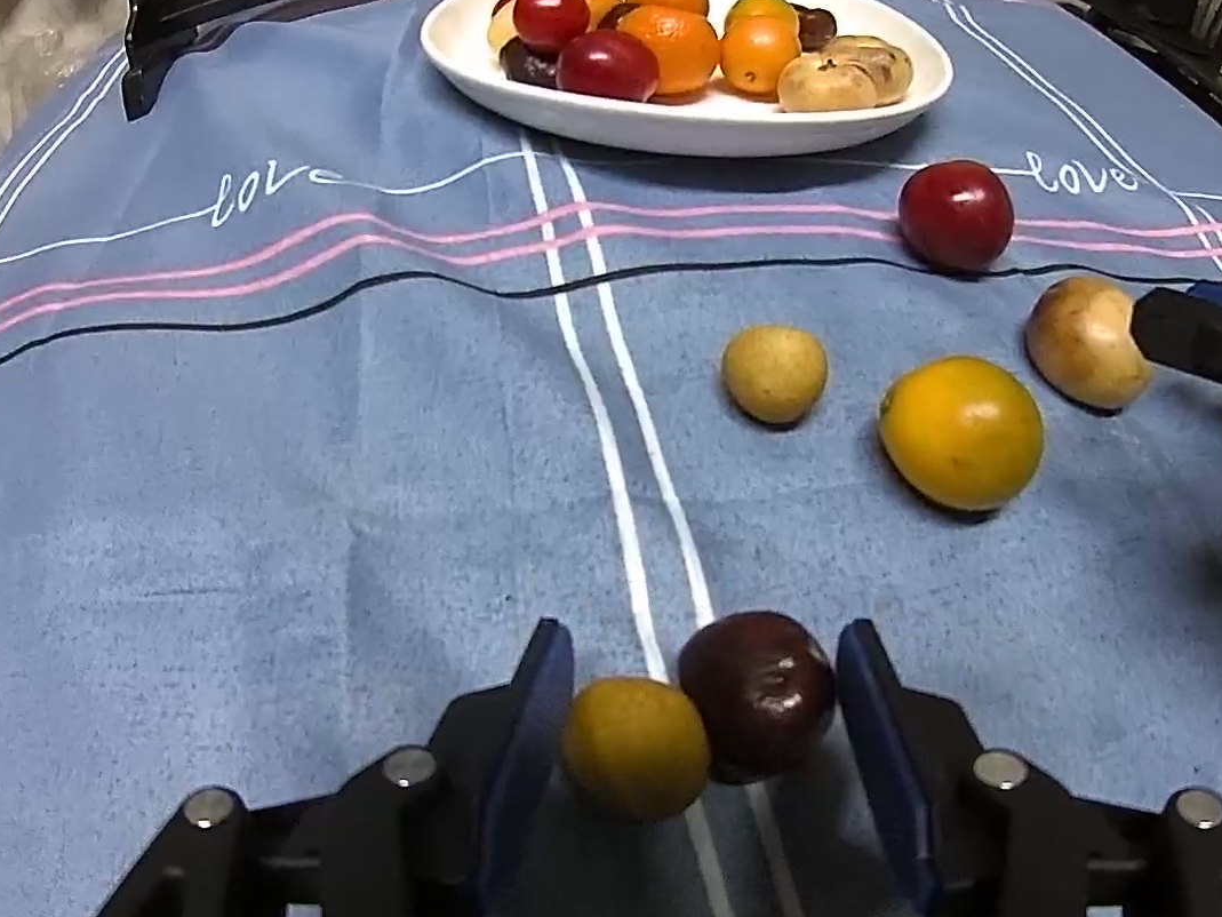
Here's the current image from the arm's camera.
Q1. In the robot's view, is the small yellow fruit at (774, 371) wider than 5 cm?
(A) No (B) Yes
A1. A

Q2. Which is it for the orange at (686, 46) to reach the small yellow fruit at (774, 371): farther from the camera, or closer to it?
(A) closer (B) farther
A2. A

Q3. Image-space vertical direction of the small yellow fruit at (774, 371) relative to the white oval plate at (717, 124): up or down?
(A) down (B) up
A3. A

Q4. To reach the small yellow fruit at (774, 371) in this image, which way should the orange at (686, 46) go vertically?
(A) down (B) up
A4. A

